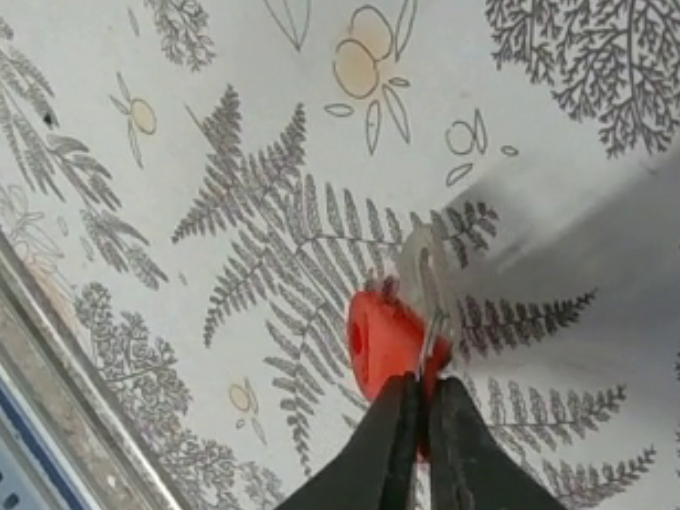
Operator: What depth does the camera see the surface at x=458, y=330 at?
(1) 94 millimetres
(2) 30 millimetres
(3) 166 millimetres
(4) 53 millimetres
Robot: (3) 166 millimetres
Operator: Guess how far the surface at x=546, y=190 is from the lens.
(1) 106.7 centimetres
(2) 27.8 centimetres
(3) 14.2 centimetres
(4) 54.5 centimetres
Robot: (3) 14.2 centimetres
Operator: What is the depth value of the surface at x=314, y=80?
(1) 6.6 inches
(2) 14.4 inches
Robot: (1) 6.6 inches
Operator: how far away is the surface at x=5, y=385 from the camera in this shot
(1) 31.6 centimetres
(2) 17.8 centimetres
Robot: (1) 31.6 centimetres
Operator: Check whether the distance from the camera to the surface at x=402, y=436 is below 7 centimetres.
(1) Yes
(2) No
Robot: (2) No
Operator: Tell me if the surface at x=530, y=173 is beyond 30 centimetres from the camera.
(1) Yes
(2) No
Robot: (2) No
